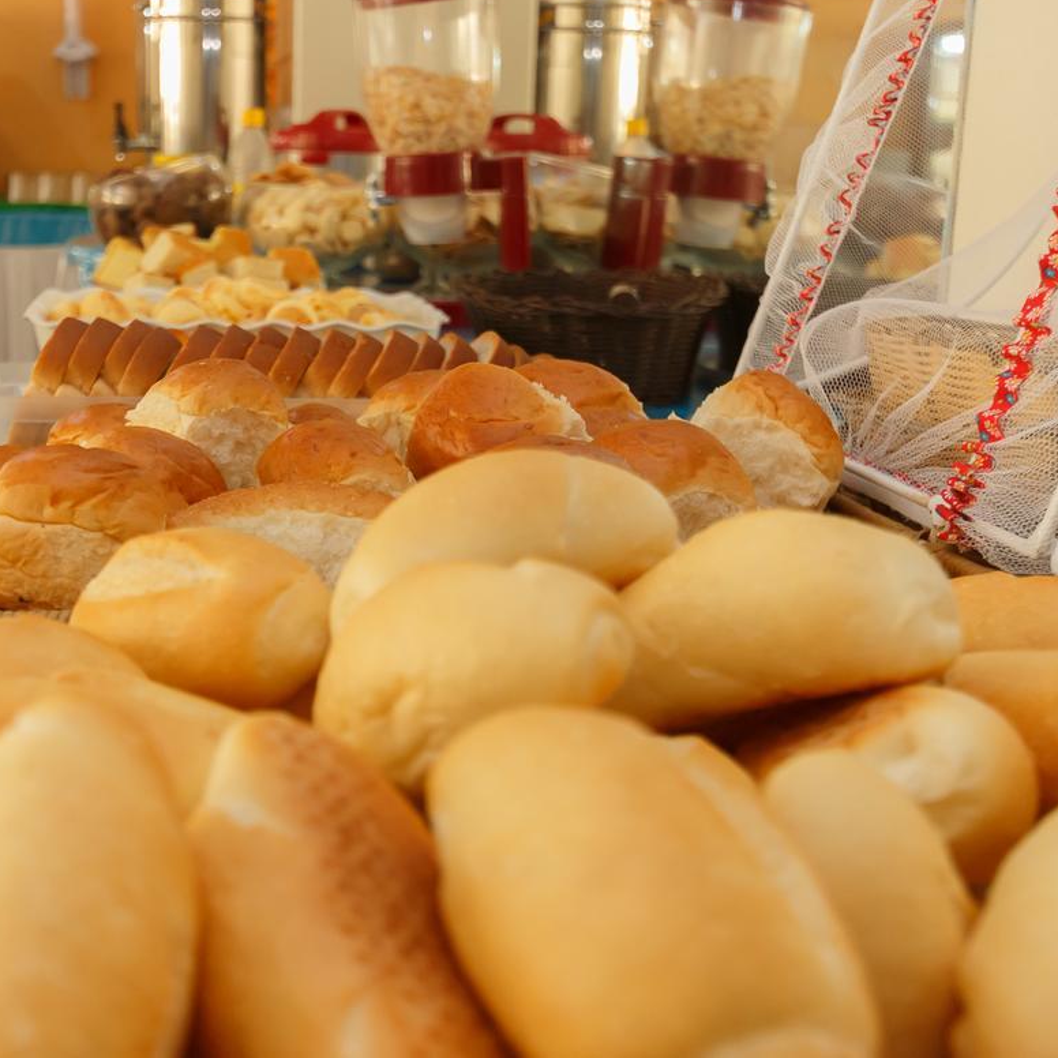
Do you think the cereal dispenser at pixel [430, 92] or the point at [391, 749] is closer to the camera?
Answer: The point at [391, 749].
Do you think the dark wicker basket at pixel [603, 319] or the stainless steel coffee urn at pixel [195, 63] is closer to the camera?
Answer: The dark wicker basket.
Do you think the point at [176, 26] or the point at [218, 840] is closer to the camera?
Answer: The point at [218, 840].
